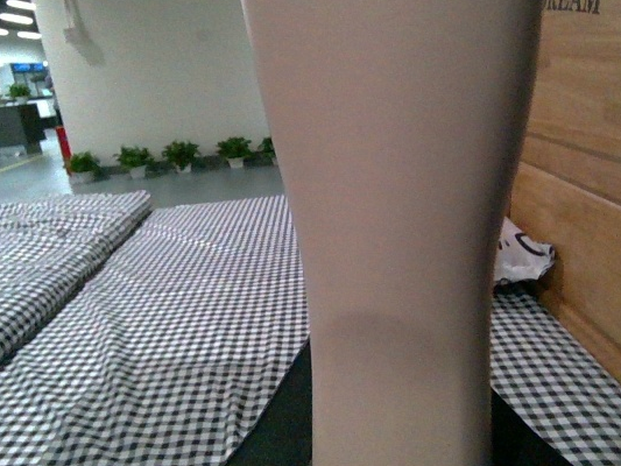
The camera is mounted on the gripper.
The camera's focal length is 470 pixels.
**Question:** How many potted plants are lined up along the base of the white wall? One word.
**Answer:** Five

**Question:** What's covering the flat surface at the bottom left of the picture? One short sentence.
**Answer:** It's a black and white checkered cloth.

**Question:** is the spot at (383, 318) behind the spot at (49, 224) depth-wise
Yes or no?
**Answer:** No

**Question:** the depth at the spot at (380, 362), in centimetres? Leave out the unit.
**Answer:** 6.7

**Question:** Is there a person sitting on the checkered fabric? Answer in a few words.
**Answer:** No, nobody's there.

**Question:** Depth to the spot near (395, 219), please. [centimetres] Leave out the unit.
**Answer:** 6.4

